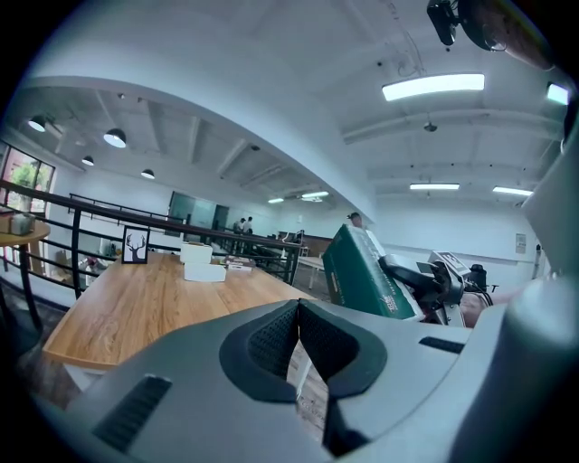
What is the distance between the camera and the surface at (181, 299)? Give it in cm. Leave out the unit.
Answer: 40.7
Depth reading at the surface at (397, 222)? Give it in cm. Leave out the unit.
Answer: 403.6
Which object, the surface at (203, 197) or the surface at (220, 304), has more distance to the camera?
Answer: surface at (203, 197)
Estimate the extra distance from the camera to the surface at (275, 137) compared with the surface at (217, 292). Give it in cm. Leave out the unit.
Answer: 103.4
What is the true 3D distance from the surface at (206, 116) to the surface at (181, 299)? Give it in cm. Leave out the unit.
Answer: 173.2
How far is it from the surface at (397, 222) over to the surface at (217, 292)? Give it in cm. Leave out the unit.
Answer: 520.6
